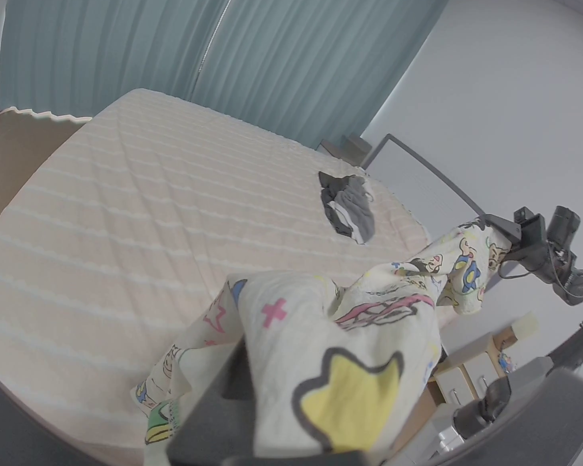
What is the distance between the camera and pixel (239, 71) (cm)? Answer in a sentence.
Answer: The distance between the lens and pixel (239, 71) is 118.6 centimeters.
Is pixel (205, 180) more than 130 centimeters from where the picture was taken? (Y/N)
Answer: N
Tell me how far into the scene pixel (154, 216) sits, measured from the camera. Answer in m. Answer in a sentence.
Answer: In camera coordinates, pixel (154, 216) has a depth of 0.415 meters.
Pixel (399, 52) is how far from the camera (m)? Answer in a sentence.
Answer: Pixel (399, 52) appears at a camera distance of 1.391 meters.
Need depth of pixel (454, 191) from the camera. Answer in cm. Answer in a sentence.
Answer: Pixel (454, 191) appears at a camera distance of 125.7 centimeters.
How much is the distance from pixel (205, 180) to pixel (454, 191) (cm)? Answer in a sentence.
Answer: Taking depth into account, pixel (205, 180) and pixel (454, 191) are 158.8 centimeters apart.
